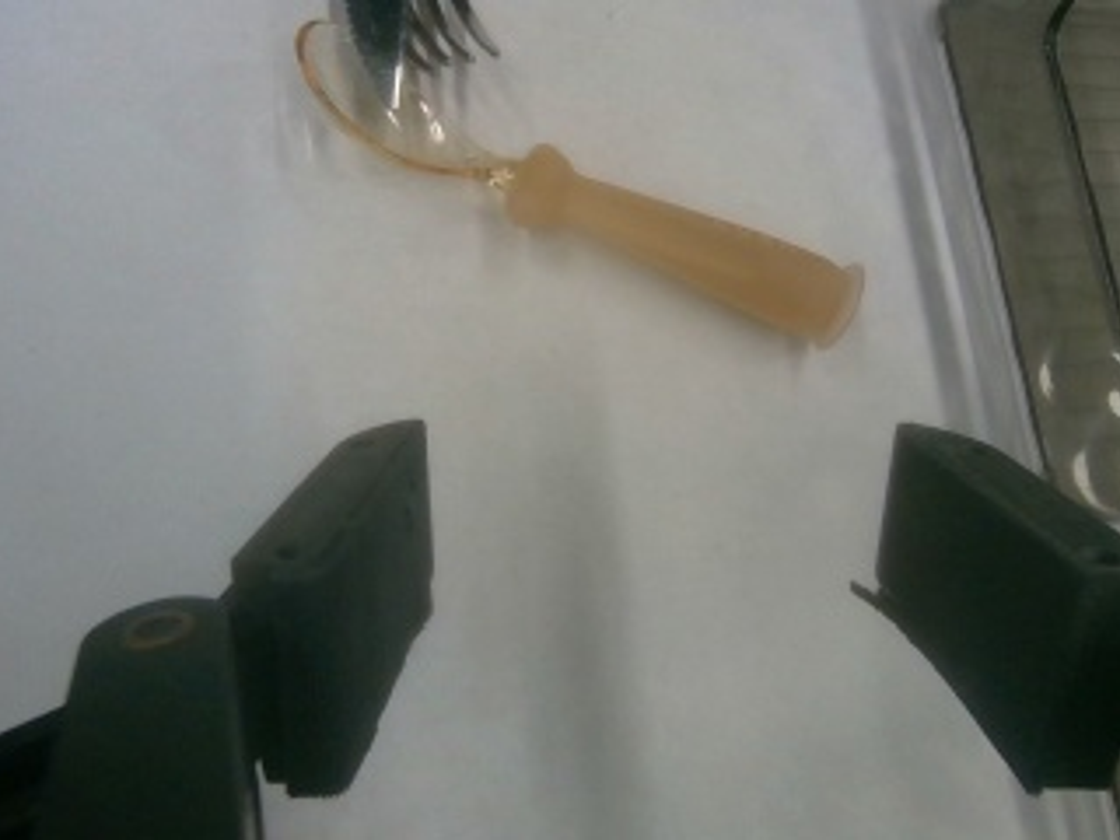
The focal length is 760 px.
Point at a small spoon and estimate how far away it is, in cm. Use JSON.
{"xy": [775, 281], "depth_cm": 17.0}
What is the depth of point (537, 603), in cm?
15.6
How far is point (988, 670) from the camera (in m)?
0.077
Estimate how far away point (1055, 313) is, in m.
0.179
